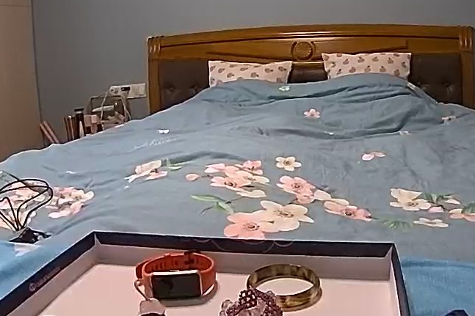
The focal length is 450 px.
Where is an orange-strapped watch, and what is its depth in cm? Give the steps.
Pixel: (172, 275)
Edges: (135, 280), (215, 273)
Span in the image = √((215 − 135)² + (280 − 273)²) = 80 px
Physical span ≈ 6.9 cm
Distance = focal length × physical span ÷ span in the image = 450 × 6.9 ÷ 80 = 38.8 cm
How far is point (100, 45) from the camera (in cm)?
263.9
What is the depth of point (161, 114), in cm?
193.9
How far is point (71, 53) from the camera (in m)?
2.713
